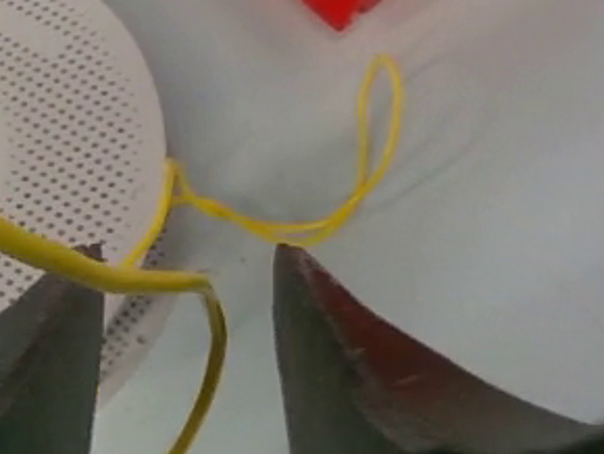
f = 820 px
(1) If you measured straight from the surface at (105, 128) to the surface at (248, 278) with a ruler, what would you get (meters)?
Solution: It's about 0.088m.
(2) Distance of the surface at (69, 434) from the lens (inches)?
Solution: Its depth is about 4.3in.
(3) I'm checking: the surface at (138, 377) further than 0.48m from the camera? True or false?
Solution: False
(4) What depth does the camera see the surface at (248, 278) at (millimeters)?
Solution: About 330mm from the camera.
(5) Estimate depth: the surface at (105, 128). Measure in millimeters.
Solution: Around 280mm.
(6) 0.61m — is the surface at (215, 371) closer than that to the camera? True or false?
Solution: True
